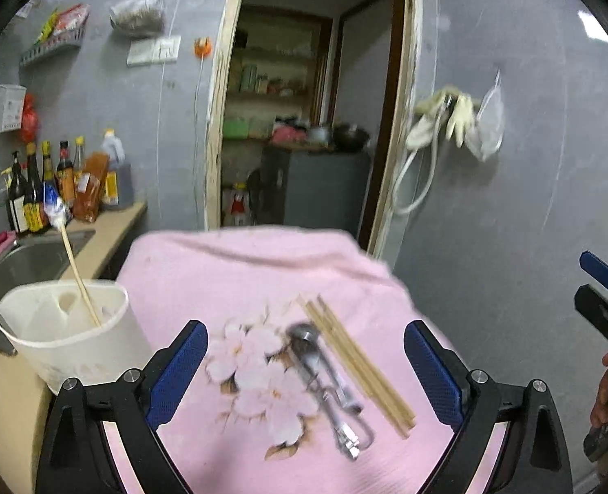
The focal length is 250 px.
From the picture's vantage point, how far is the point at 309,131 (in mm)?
1454

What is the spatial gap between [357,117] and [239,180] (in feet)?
3.456

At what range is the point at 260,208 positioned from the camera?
1714mm

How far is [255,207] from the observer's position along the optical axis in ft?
5.888

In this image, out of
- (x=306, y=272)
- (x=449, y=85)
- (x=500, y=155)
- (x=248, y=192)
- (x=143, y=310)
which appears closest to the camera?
(x=143, y=310)

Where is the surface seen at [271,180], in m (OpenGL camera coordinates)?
(-0.187, 0.387, -1.413)

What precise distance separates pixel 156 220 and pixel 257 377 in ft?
2.344

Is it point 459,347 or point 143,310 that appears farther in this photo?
point 459,347

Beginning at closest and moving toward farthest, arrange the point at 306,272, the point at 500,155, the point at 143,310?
the point at 143,310, the point at 306,272, the point at 500,155

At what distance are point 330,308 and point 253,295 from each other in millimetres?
116

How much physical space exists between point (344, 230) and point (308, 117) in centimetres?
112.1

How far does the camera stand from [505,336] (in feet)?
1.913

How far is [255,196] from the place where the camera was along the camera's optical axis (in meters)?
1.774

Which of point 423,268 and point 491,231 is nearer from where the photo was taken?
point 491,231

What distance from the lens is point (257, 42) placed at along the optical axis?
1.526 meters

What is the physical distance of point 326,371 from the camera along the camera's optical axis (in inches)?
10.31

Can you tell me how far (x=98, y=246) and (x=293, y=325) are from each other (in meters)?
0.464

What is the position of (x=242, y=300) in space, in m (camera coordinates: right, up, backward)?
(-0.089, -0.077, -0.348)

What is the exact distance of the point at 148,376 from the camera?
63mm

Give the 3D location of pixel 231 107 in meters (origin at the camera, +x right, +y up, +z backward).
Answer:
(-0.586, 1.138, -1.745)

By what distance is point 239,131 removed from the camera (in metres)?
1.728

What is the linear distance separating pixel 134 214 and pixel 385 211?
94.9 cm

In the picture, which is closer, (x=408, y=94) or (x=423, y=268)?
(x=408, y=94)
